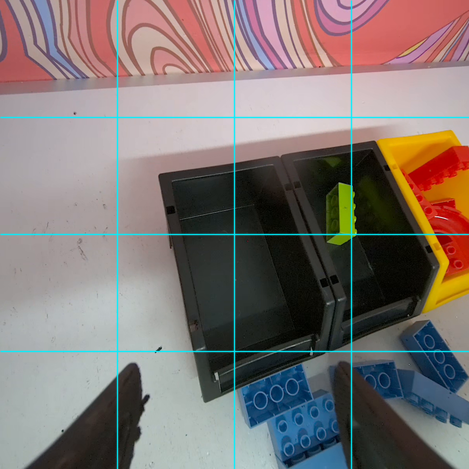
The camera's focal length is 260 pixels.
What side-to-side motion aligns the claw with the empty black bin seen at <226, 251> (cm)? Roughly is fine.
1 to the left
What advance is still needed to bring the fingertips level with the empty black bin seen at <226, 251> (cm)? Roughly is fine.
19
